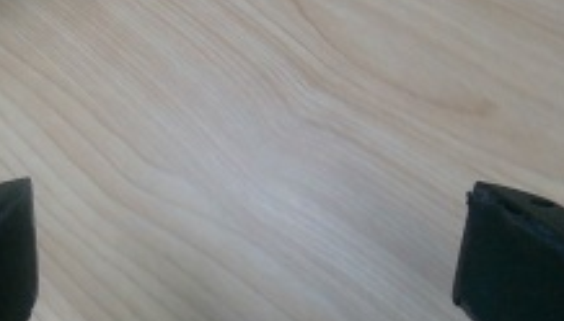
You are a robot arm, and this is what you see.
Q1. Figure out whether the point at column 485, row 311 or the point at column 252, row 63 is nearer the camera.
A1. The point at column 485, row 311, it seems.

Q2. Figure out whether the point at column 265, row 141 or the point at column 1, row 252 is nearer the camera.
A2. The point at column 1, row 252, it seems.

Q3. Could you tell me how far apart the point at column 143, row 278 and the point at column 89, row 164 really are?
A3. 5.1 centimetres or so.

Q4. What's the depth of the point at column 143, row 278 in this frame?
A4. The camera is 17.8 centimetres from the point at column 143, row 278.

Q5. Using depth, how far is the point at column 353, row 309 from the point at column 265, row 141?
A5. My estimate is 6.7 centimetres.

Q6. How far off is the point at column 89, row 164 from whoever took this picture?
A6. Around 20.0 centimetres.

Q7. In this picture, how far from the camera is the point at column 353, row 309?
A7. 17.5 centimetres from the camera.

